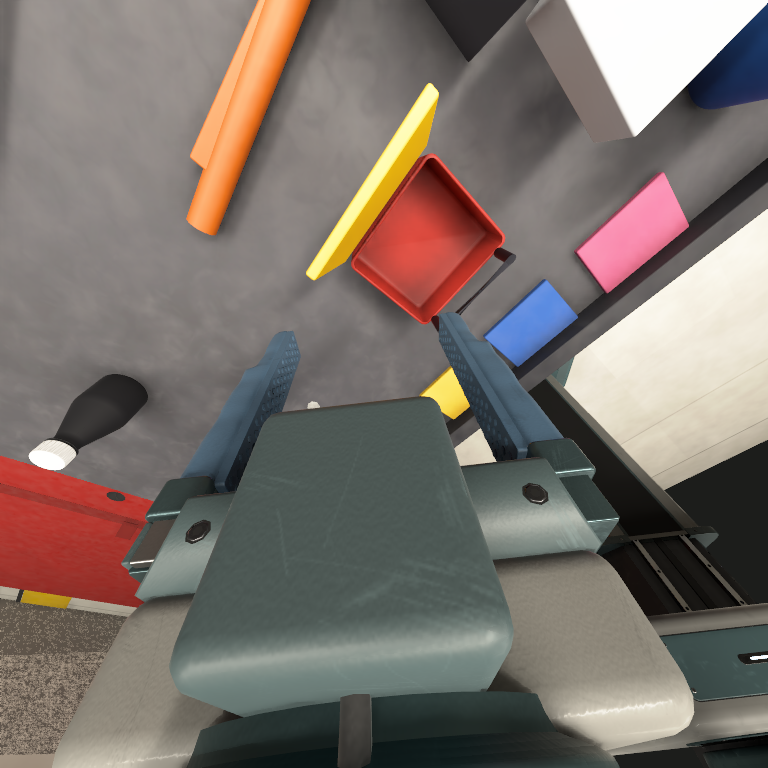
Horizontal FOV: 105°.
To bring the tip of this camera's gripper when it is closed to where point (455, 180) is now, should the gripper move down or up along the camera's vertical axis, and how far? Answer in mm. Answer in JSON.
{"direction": "up", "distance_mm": 153}

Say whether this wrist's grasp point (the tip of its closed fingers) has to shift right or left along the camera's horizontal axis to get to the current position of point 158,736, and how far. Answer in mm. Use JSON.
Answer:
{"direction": "left", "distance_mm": 19}

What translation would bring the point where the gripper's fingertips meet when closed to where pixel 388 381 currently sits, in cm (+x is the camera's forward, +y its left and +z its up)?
(27.5, -1.6, -2.4)

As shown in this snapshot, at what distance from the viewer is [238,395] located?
113 millimetres

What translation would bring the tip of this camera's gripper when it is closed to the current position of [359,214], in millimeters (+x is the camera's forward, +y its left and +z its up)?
(10, 6, 75)

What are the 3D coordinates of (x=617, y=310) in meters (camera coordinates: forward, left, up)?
(0.364, -0.293, 0.092)

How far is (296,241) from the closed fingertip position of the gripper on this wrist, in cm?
22.3

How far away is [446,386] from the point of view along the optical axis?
0.444 metres

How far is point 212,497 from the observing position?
64 millimetres

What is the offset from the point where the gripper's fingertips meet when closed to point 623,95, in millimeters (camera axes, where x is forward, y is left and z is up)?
(22, -164, 159)

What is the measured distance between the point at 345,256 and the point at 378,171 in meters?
0.101

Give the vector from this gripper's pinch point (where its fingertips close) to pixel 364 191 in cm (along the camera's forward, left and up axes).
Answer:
(0.3, 0.2, 8.4)

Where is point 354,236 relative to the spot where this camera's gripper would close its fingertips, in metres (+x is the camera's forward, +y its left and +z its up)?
(0.057, 0.014, 0.085)

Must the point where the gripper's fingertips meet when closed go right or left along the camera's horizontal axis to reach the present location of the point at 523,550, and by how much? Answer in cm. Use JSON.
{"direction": "right", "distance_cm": 3.3}

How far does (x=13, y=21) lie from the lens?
0.733 feet

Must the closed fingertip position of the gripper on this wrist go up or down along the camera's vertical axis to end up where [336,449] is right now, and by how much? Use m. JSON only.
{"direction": "down", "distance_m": 0.037}

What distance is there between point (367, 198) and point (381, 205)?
8.2 centimetres

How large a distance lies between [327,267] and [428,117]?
103 millimetres

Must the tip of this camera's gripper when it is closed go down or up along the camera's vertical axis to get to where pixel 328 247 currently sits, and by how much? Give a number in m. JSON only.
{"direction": "up", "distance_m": 0.059}

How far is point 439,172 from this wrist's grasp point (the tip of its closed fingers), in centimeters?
21.4
